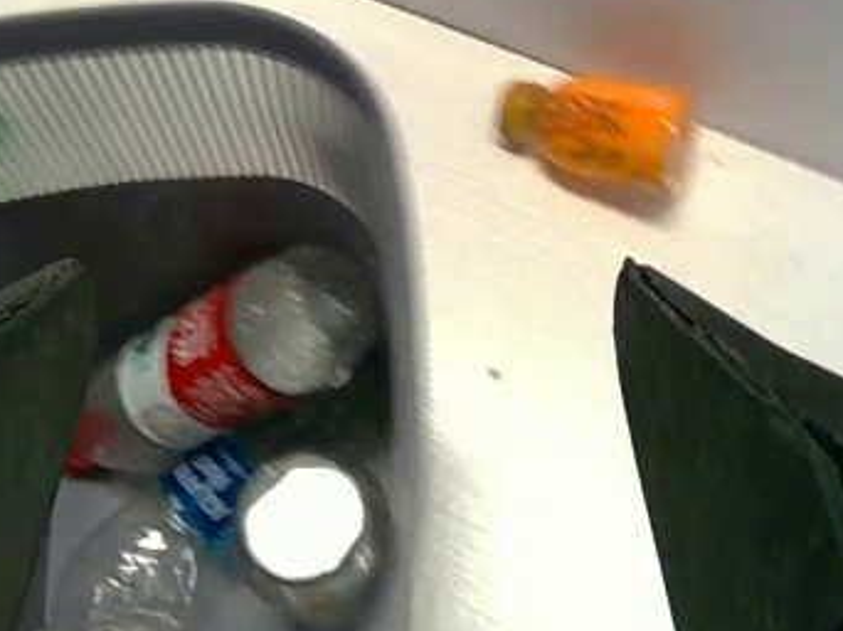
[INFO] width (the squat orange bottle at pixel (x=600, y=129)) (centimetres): 6.7
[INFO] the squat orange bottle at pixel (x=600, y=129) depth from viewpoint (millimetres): 578
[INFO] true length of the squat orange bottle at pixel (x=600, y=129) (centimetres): 11.9
